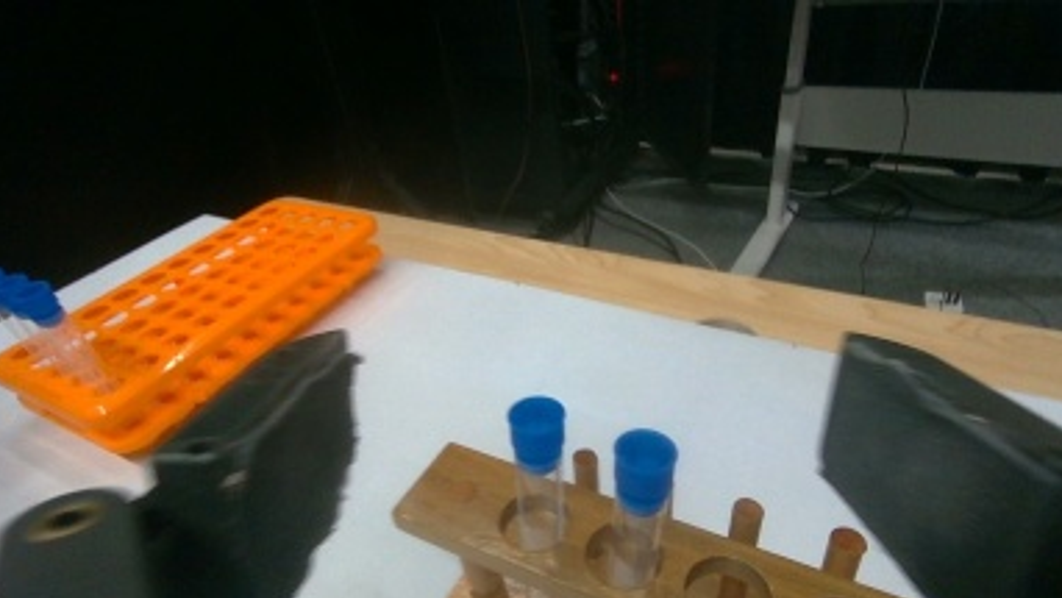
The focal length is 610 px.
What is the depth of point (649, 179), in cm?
208.2
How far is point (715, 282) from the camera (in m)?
0.468
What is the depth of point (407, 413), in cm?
36.1
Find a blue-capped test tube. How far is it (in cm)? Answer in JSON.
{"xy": [537, 413], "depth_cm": 17.2}
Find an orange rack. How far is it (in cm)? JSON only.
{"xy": [187, 324], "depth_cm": 38.1}
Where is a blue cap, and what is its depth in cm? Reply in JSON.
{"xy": [643, 449], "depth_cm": 15.6}
